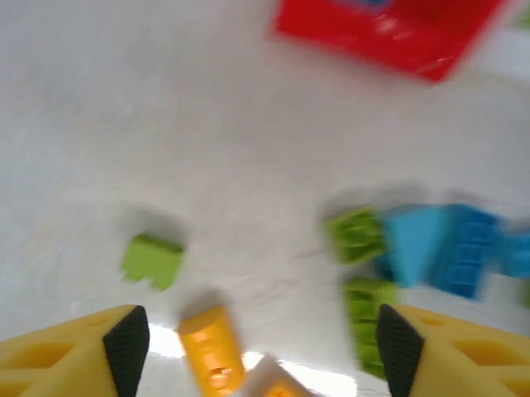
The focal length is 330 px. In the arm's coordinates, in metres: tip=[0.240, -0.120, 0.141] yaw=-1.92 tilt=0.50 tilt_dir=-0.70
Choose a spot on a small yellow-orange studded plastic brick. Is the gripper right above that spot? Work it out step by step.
Small yellow-orange studded plastic brick: pixel (211, 347)
Going straight down, the gripper lands at: (225, 254)
Error right in the picture ~ -0.011 m
Error up in the picture ~ -0.051 m
Picture right, in the arm's axes = (cos(yaw), sin(yaw)) = (cos(-1.92), sin(-1.92)) = (-0.342, -0.940)
Picture up, in the arm's axes = (-sin(yaw), cos(yaw)) = (0.940, -0.342)
Move = error right * picture right + error up * picture up = -0.011 * (-0.342, -0.940) + (-0.051) * (0.940, -0.342) = (-0.044, 0.028) m
Target = tip + move = (0.240, -0.120) + (-0.044, 0.028) = (0.196, -0.092) m
Distance to move = sqrt((-0.044)**2 + 0.028**2) = 0.052 m
Lined up (within 0.02 m)? 0.052 >= 0.02, so no
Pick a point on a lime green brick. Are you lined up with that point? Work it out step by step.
Lime green brick: pixel (151, 260)
Going straight down, the gripper lands at: (225, 254)
Error right in the picture ~ -0.044 m
Error up in the picture ~ 0.002 m
Picture right, in the arm's axes = (cos(yaw), sin(yaw)) = (cos(-1.92), sin(-1.92)) = (-0.342, -0.940)
Picture up, in the arm's axes = (-sin(yaw), cos(yaw)) = (0.940, -0.342)
Move = error right * picture right + error up * picture up = -0.044 * (-0.342, -0.940) + 0.002 * (0.940, -0.342) = (0.017, 0.041) m
Target = tip + move = (0.240, -0.120) + (0.017, 0.041) = (0.257, -0.079) m
Distance to move = sqrt(0.017**2 + 0.041**2) = 0.044 m
Lined up (within 0.02 m)? 0.044 >= 0.02, so no
